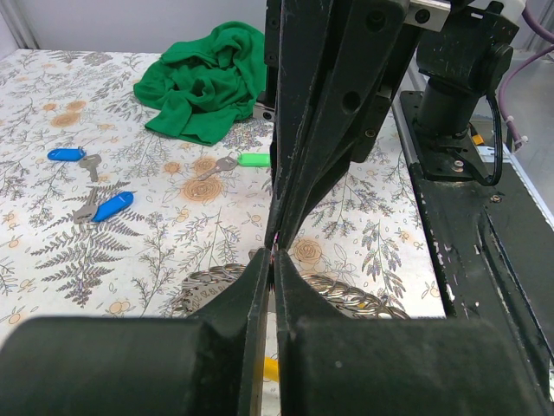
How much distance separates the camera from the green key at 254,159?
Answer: 404 mm from the camera.
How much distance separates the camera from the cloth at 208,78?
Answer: 455 mm from the camera.
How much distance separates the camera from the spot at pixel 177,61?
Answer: 489 mm from the camera.
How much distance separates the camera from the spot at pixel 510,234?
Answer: 320 mm from the camera.
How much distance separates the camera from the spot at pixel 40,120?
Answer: 476 mm from the camera.
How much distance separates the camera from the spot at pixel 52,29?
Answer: 685 mm from the camera.
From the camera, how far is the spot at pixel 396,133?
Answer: I'd estimate 448 mm.
